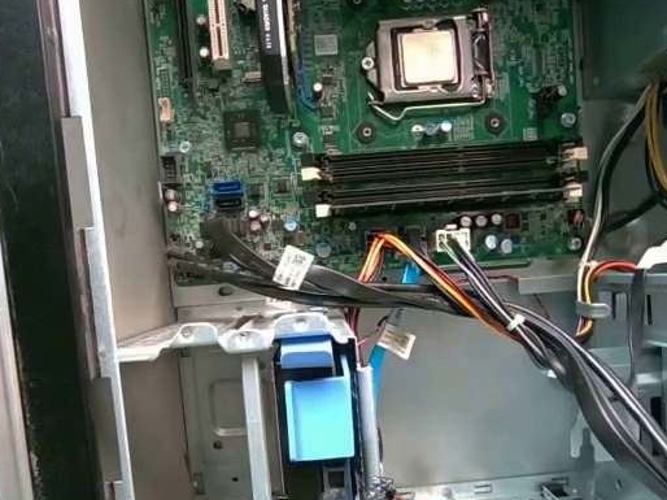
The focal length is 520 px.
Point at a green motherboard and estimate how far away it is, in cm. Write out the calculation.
Position in the image: (226, 142)
Opposite edges: (158, 133), (578, 133)
Span in the image = 578 - 158 = 420 px
Real span ≈ 24.3 cm
Distance = focal length * real span / span in the image = 520 * 24.3 / 420 = 30.1 cm
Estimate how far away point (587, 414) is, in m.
0.218
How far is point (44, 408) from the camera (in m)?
0.145
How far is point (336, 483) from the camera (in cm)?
17.2
